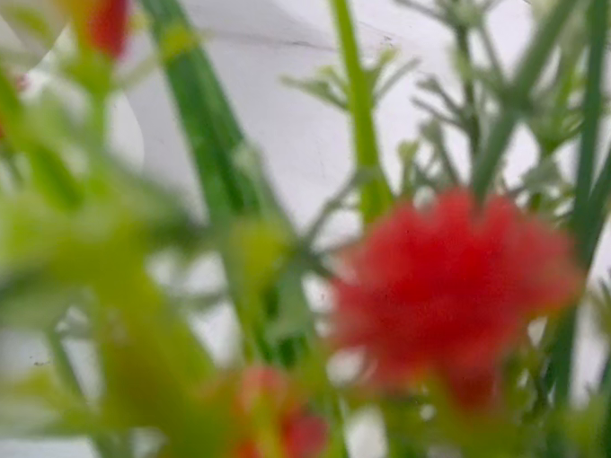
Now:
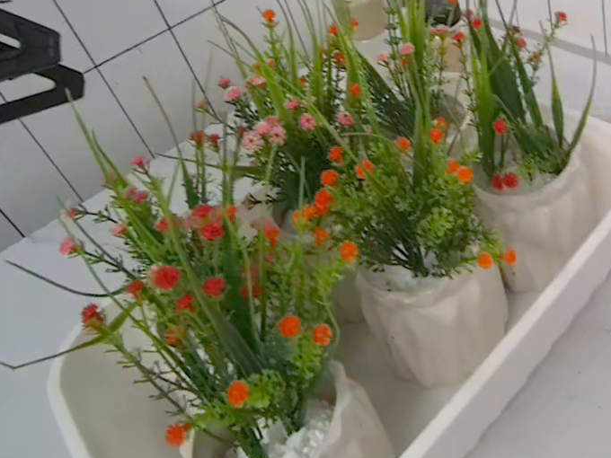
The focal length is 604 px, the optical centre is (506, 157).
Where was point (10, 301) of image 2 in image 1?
out of view
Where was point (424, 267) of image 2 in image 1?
out of view
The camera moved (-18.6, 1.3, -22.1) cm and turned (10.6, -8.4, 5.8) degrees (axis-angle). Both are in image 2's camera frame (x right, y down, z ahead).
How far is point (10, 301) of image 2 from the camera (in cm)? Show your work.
Same point in image 1: out of view, so can't triangulate
Estimated depth ≈ 52.9 cm
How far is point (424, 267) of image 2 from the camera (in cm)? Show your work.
Same point in image 1: out of view, so can't triangulate
Estimated depth ≈ 34.4 cm
